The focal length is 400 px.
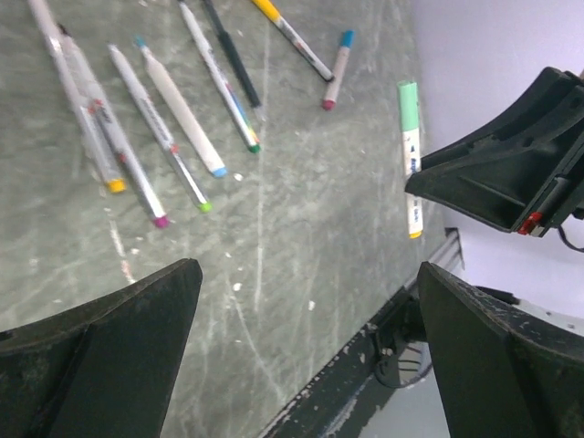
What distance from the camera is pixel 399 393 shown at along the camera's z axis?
21.92 inches

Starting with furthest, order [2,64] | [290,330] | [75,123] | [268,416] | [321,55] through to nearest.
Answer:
[321,55] → [290,330] → [268,416] → [75,123] → [2,64]

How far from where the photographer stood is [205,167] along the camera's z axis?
1.065ft

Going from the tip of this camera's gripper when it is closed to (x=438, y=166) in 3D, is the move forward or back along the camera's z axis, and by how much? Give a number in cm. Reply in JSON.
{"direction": "forward", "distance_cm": 11.4}

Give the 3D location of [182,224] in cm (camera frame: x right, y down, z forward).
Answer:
(-8.2, 0.4, 30.6)

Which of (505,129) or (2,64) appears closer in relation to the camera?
(2,64)

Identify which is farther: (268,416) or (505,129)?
(268,416)

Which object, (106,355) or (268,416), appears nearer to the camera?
(106,355)

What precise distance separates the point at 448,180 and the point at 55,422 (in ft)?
0.822

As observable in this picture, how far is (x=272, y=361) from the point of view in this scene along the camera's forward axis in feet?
1.219

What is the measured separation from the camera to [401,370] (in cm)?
55.0

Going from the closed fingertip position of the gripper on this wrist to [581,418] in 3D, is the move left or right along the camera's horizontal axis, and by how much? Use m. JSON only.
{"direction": "right", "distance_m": 0.036}

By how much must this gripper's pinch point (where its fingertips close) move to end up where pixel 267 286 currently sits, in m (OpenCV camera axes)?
(-0.028, 0.045, 0.223)

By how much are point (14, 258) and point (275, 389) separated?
244 mm

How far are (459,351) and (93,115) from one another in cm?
25.0

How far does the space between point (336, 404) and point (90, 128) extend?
0.367 metres

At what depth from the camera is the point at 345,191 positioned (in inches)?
18.90

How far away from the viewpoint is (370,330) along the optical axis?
0.504 metres

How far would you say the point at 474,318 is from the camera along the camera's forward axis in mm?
89

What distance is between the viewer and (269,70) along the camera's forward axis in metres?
0.388

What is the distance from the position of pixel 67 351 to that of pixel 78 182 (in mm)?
202

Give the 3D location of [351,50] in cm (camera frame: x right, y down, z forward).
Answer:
(7.9, -21.9, 50.9)

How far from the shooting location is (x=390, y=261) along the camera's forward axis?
562 millimetres

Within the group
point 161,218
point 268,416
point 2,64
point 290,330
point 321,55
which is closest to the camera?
point 2,64

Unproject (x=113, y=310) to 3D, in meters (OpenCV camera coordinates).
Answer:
(-0.042, 0.022, 0.095)

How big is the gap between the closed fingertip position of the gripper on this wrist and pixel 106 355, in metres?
0.077

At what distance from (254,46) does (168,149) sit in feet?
0.482
